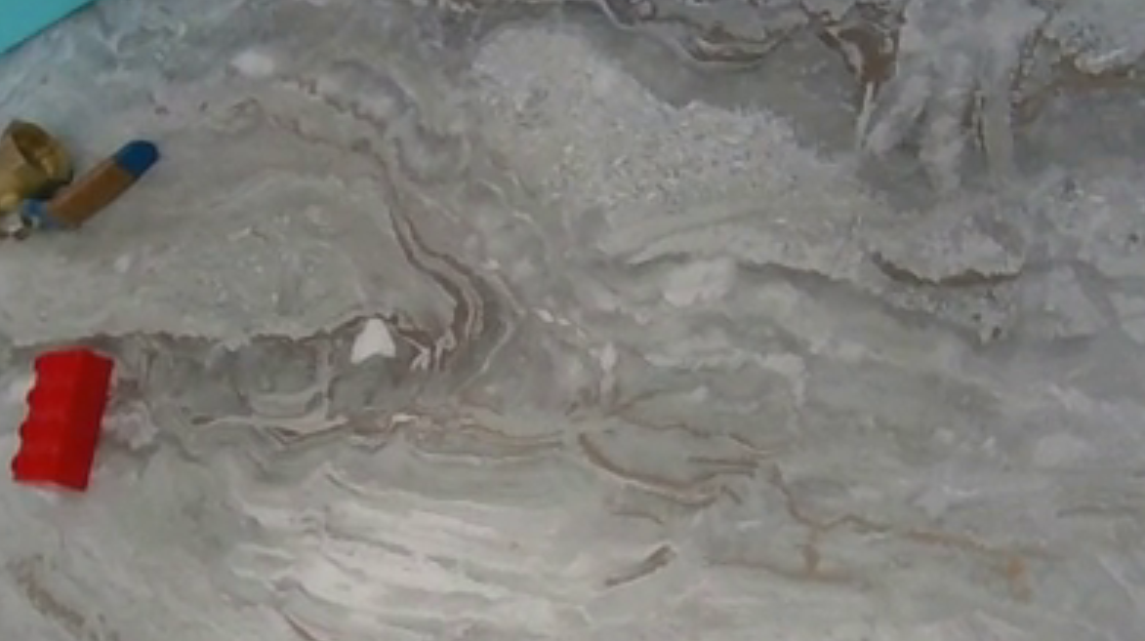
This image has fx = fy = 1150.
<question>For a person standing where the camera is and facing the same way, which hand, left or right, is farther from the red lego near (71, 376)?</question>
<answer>Right.</answer>
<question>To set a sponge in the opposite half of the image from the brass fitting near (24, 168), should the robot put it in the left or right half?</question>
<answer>Right.</answer>
